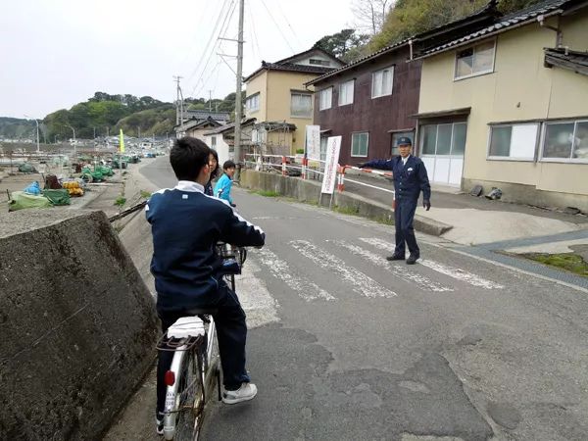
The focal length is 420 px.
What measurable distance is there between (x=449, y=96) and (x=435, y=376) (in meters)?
14.7

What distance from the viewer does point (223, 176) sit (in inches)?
262

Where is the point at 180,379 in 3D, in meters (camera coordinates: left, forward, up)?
(0.59, 2.22, -0.84)

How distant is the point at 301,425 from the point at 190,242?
4.79 feet

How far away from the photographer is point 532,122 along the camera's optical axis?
492 inches

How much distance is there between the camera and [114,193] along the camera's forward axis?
2112 centimetres

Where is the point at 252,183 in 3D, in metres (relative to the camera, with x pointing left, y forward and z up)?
(2.35, 23.84, 2.08)

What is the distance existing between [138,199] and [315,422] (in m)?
15.2

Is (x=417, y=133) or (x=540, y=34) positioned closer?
(x=540, y=34)

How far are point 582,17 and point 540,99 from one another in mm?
2296

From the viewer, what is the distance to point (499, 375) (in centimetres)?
347

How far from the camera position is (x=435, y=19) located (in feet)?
81.7

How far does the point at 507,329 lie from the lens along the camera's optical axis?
4371mm

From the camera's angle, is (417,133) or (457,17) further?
(457,17)

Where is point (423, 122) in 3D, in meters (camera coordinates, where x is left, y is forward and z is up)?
(-5.38, 17.48, 4.08)

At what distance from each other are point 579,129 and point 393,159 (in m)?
7.31

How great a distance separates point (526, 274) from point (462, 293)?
158 centimetres

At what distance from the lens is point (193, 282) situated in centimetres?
243

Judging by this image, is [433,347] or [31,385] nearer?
[31,385]

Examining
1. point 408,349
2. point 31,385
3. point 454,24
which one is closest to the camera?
point 31,385

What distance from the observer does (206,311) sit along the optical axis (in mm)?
2502

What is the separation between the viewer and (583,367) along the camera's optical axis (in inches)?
143

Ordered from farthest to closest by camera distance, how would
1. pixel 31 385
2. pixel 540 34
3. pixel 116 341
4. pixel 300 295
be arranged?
pixel 540 34
pixel 300 295
pixel 116 341
pixel 31 385
